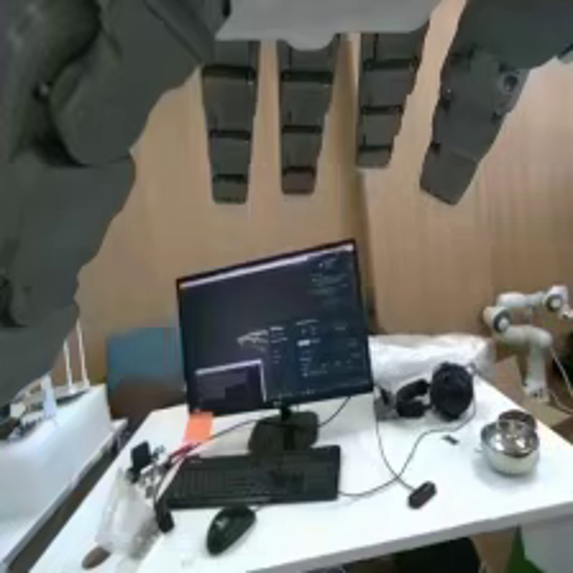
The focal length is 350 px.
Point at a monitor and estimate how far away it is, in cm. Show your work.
Pixel: (285, 331)
Endpoints: (183, 348), (363, 323)
Size in the image = √((363 - 183)² + (348 - 323)²) = 182 px
True size ≈ 52.9 cm
Depth = focal length × true size / size in the image = 350 × 52.9 / 182 = 101.7 cm
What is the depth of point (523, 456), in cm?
70.6
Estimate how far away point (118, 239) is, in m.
2.67
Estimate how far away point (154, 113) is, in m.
2.59
